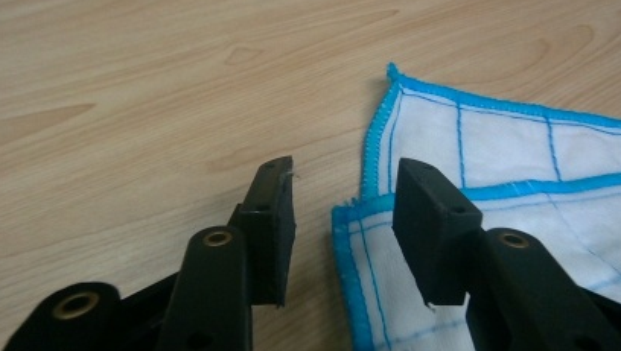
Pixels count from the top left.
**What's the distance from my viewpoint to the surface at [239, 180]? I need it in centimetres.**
13.9

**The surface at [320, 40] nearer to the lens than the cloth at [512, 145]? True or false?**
False

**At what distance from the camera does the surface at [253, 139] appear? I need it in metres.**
0.149

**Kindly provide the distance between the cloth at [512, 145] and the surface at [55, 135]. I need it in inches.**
8.2

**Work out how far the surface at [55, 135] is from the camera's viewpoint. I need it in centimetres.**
14.2

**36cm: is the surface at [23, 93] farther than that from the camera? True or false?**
False

